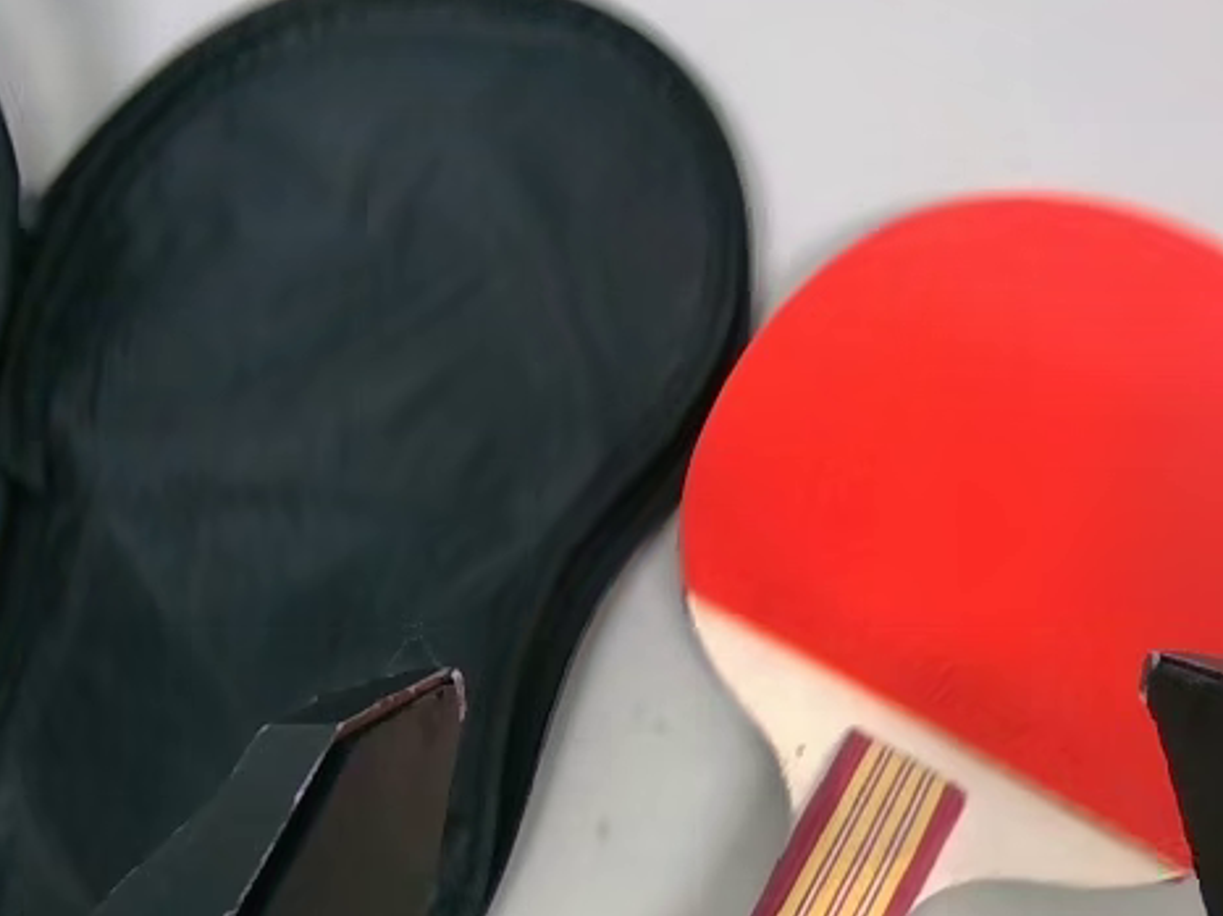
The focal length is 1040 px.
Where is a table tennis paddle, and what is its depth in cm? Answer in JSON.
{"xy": [1037, 447], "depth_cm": 24.1}
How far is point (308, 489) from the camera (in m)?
0.242
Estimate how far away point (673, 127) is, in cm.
27.3
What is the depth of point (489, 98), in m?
0.277
